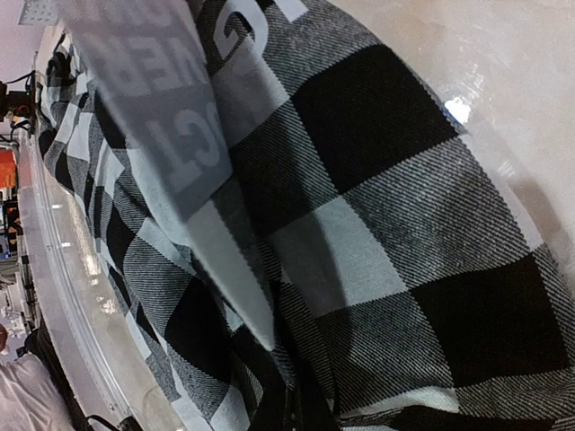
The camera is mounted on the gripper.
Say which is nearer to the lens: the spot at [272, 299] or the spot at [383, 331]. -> the spot at [383, 331]
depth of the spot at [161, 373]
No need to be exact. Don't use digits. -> seventeen centimetres
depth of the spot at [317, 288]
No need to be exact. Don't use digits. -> ten centimetres
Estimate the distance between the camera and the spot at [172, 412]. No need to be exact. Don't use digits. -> twenty-one centimetres
